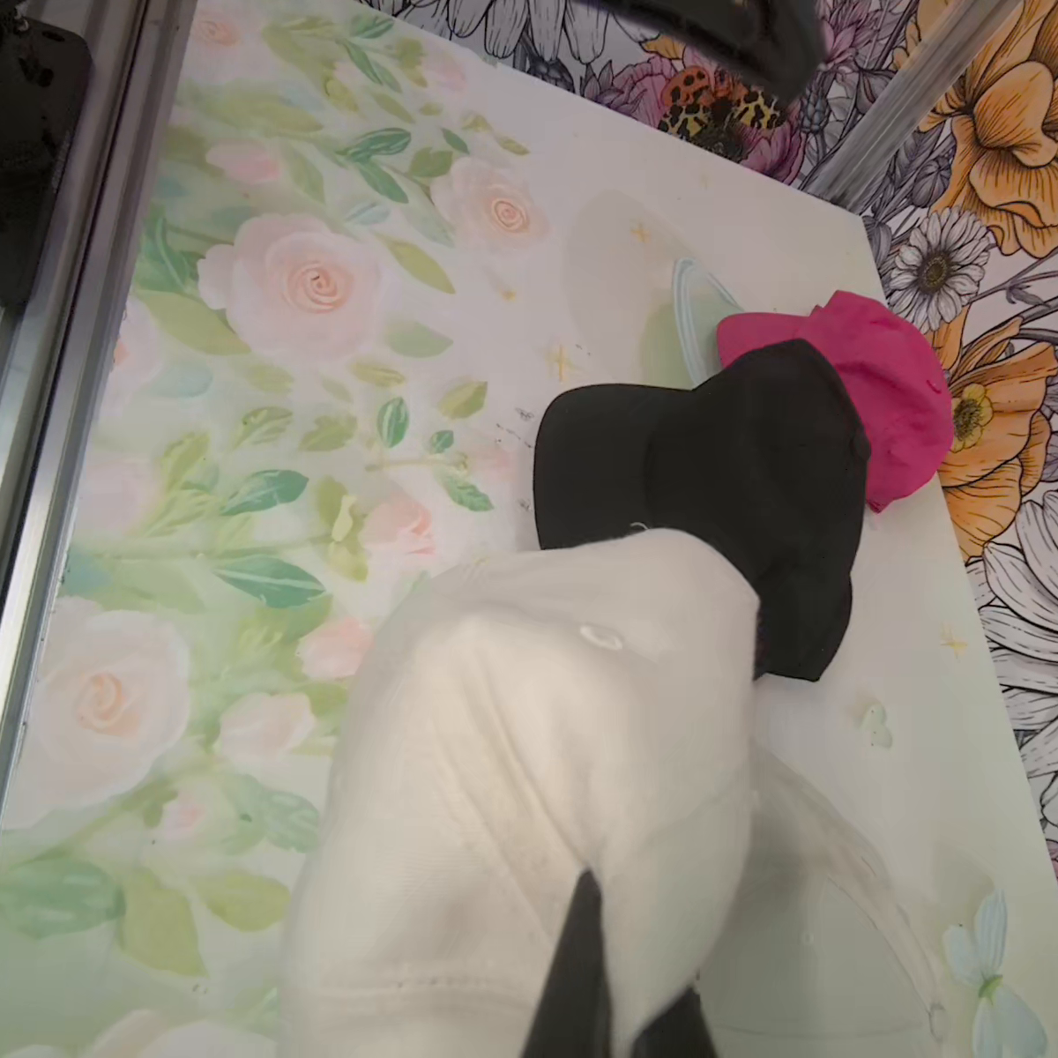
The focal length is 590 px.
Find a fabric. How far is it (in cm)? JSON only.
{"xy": [738, 460], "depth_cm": 35.3}
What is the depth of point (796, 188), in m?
0.771
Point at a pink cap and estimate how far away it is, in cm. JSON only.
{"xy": [879, 350], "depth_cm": 51.0}
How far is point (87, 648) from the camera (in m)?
0.287
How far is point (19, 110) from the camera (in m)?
0.317
